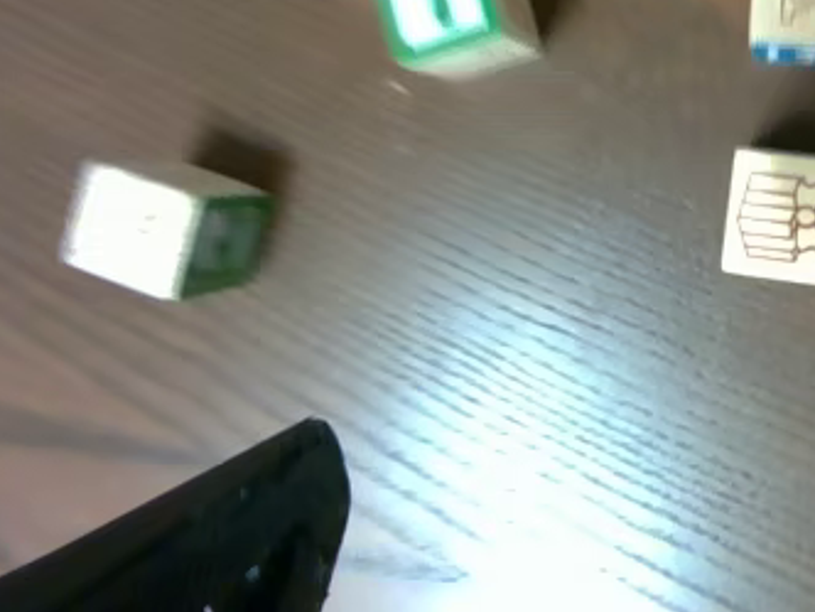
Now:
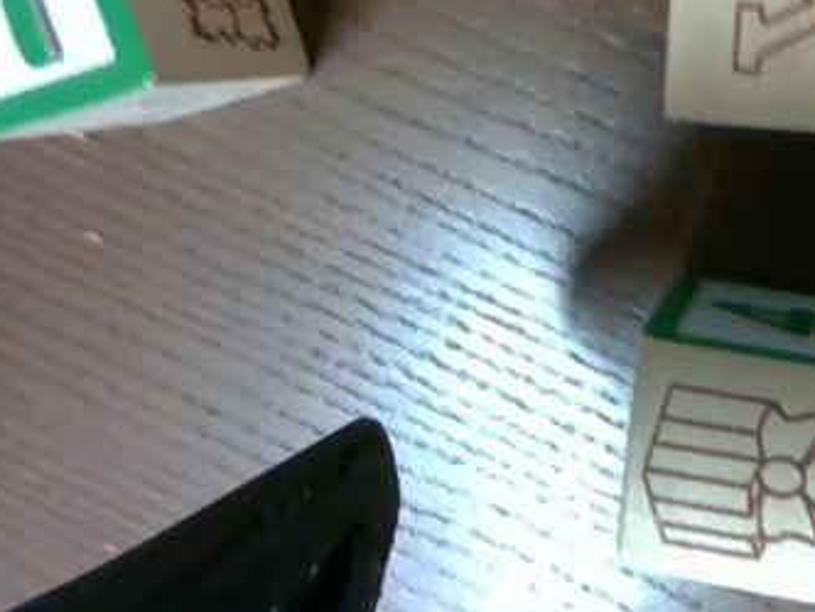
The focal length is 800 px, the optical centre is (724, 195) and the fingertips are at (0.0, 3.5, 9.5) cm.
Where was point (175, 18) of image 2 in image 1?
[504, 9]
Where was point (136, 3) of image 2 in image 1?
out of view
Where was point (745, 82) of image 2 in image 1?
[785, 28]
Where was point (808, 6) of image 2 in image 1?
out of view
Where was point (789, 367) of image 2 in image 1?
[808, 160]
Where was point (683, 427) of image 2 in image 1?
[757, 193]
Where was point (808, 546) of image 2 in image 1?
out of view
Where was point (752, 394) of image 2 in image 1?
[791, 174]
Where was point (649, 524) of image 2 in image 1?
[740, 247]
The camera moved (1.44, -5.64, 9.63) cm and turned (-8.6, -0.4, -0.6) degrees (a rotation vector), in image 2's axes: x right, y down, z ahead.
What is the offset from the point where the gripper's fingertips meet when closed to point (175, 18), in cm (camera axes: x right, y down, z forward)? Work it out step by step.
Match in image 1: (504, 9)
Lens distortion: small
With the camera's turn undone = (504, 9) rotated by (8.6, 0.4, 0.6) degrees = (502, -125)
Shift in x = 502 - 175 = 327 px
Pixels from centre = 502 - 724 = -222 px
Depth = (focal length * move right - pixels from centre * move ahead) / shift = (800 * 1.44 - (-222) * 9.63) / 327 = (1152 - (-2137.86)) / 327 = 3289.86 / 327 = 10.1 cm
Right of the camera = (x - centre x) * depth / focal length = (175 - 724) * 10.1 / 800 = -6.9 cm
Down from the camera = (y - centre y) * depth / focal length = (18 - 195) * 10.1 / 800 = -2.2 cm
Offset = (right, down, depth) - fingertips = (-6.9, -2.2, 10.1) - (0.0, 3.5, 9.5) = (-6.9, -5.7, 0.6) cm
Would the fingertips close on that exact spot? no
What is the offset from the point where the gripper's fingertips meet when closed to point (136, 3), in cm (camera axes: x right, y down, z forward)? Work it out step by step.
Match in image 1: out of view, so can't triangulate
Depth: about 9.3 cm
Right of the camera: about -7.0 cm
Down from the camera: about -2.3 cm
Offset = (right, down, depth) - fingertips = (-7.0, -2.3, 9.3) - (0.0, 3.5, 9.5) = (-7.0, -5.8, -0.2) cm
Would the fingertips close on that exact spot? no
